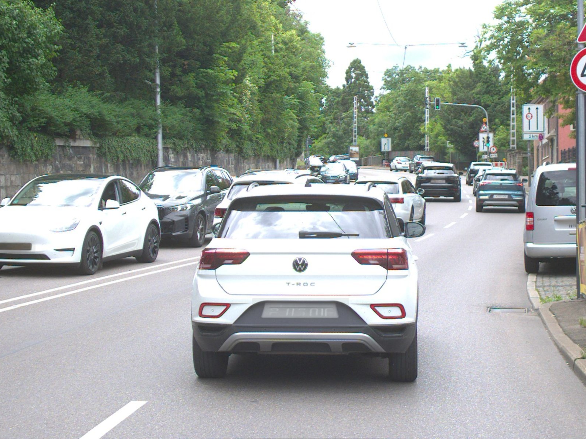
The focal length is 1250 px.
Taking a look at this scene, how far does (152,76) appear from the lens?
4271cm

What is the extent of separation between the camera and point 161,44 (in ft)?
141

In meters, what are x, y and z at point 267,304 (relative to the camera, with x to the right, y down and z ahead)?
(-0.18, 0.59, 8.84)

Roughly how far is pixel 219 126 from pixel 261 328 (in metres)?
42.9

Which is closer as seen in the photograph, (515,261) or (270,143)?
(515,261)

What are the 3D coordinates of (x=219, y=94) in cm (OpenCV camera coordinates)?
(-294, -498, 5032)

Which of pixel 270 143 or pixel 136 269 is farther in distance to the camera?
pixel 270 143

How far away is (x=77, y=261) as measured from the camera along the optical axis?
1949cm

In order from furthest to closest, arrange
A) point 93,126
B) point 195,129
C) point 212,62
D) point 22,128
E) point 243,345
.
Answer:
1. point 212,62
2. point 195,129
3. point 93,126
4. point 22,128
5. point 243,345

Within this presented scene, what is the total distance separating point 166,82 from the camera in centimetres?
4405

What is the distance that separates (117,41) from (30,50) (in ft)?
25.3

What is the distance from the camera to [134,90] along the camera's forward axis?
41453mm

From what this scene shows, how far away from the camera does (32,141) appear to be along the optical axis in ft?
110

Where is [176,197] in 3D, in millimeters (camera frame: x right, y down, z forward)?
(-2530, -484, 27215)

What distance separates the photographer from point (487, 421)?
27.5 ft

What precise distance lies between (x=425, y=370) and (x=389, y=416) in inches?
52.8

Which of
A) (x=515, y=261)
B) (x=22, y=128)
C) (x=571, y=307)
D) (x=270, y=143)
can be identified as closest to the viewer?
(x=571, y=307)

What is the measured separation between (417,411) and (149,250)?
13876mm

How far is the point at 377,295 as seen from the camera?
8.81 m

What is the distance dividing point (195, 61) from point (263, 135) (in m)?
15.8

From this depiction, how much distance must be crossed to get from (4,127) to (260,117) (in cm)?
2973

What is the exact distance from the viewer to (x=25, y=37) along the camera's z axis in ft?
104

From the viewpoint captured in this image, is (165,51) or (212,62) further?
(212,62)
